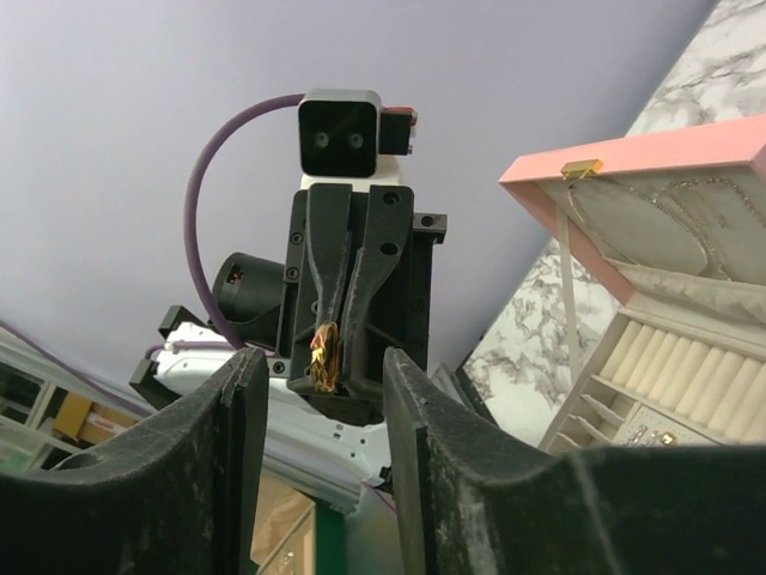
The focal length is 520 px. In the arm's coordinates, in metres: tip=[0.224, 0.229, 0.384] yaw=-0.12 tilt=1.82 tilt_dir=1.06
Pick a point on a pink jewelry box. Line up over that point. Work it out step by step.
Pink jewelry box: pixel (700, 210)
Where the gripper would land: right of the image
Offset right in the image ~ 0.115 m (measured parallel to the ground, though from here the point appears left of the landing spot)
Offset up in the image ~ 0.159 m
Image right, in the arm's axes = (cos(yaw), sin(yaw)) = (cos(-0.12), sin(-0.12)) = (0.993, -0.120)
Image up, in the arm's axes = (-sin(yaw), cos(yaw)) = (0.120, 0.993)
Move = offset right * image right + offset up * image up = 0.115 * (0.993, -0.120) + 0.159 * (0.120, 0.993) = (0.133, 0.144) m
New position = tip + move = (0.224, 0.229) + (0.133, 0.144) = (0.357, 0.373) m
Length of the move = sqrt(0.133**2 + 0.144**2) = 0.196 m
Lined up to begin with (within 0.02 m)? 0.196 >= 0.02, so no
